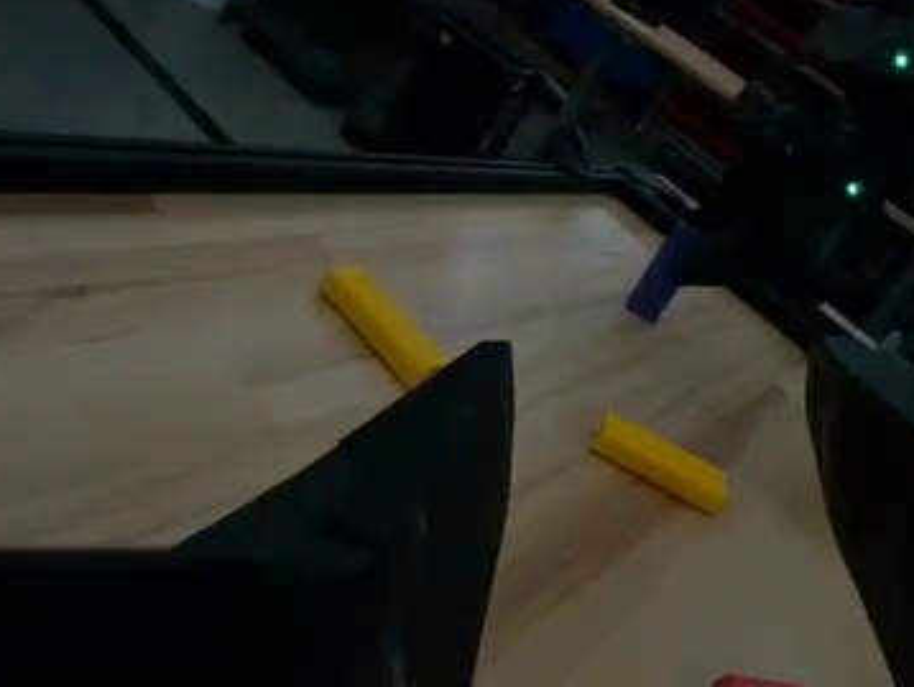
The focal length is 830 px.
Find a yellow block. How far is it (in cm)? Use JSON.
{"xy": [626, 443], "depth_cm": 42.3}
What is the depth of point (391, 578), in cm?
6.2
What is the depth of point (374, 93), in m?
2.861
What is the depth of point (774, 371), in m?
0.653
